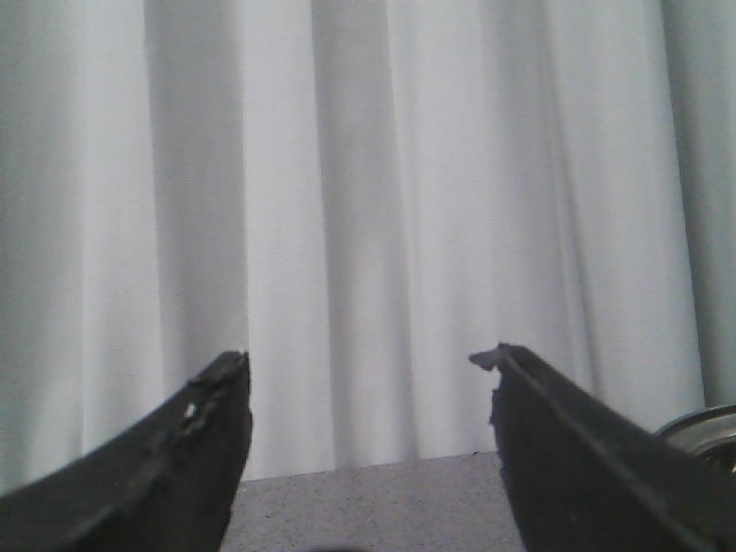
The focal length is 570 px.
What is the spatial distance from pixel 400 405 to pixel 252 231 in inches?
10.25

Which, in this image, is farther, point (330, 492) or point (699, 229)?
point (699, 229)

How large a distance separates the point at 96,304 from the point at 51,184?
149 mm

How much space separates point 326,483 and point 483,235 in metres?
0.317

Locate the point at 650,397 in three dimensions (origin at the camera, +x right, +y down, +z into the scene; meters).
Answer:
(0.312, 0.160, 0.634)

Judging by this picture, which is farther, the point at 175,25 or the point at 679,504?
the point at 175,25

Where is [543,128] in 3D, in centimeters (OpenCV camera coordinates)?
(18.8, -13.5, 61.5)

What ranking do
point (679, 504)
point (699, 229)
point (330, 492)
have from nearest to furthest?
point (679, 504) < point (330, 492) < point (699, 229)

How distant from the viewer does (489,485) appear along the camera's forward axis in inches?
22.42

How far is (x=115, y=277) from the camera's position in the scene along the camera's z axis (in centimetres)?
61.9

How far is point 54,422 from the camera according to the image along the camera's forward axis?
2.150 ft

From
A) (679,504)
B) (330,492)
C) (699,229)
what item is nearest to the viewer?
(679,504)

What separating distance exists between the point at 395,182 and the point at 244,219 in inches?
6.99

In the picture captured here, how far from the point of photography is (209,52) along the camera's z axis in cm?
63.0

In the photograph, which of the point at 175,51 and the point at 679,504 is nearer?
the point at 679,504

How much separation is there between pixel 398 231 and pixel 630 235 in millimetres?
254

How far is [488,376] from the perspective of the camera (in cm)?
63.3

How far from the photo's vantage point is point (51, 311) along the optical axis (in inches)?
25.72

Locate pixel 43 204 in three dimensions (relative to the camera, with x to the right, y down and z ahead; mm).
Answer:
(-367, -55, 646)

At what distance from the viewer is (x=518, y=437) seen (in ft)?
0.322

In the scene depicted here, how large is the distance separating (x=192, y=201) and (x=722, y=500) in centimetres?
61.9

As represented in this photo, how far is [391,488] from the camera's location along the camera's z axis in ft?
1.925

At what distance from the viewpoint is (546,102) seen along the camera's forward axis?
620 millimetres
